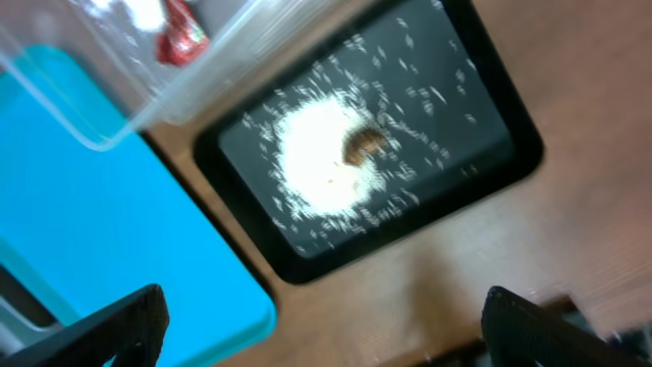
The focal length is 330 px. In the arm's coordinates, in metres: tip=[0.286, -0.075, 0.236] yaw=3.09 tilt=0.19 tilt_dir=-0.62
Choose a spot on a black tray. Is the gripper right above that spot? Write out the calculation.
Black tray: pixel (485, 153)
Going straight down, the gripper lands at: (363, 143)
Gap right in the image ≈ 0.112 m
Gap up in the image ≈ -0.008 m
Image right, in the arm's axes = (cos(yaw), sin(yaw)) = (cos(3.09), sin(3.09)) = (-0.999, 0.052)
Image up, in the arm's axes = (-sin(yaw), cos(yaw)) = (-0.052, -0.999)
Move = gap right × image right + gap up × image up = 0.112 × (-0.999, 0.052) + (-0.008) × (-0.052, -0.999) = (-0.111, 0.014) m
Target = tip + move = (0.286, -0.075) + (-0.111, 0.014) = (0.175, -0.061) m
Distance to move = √((-0.111)² + 0.014²) = 0.112 m
Lined up (within 0.02 m)? 0.112 ≥ 0.02, so no
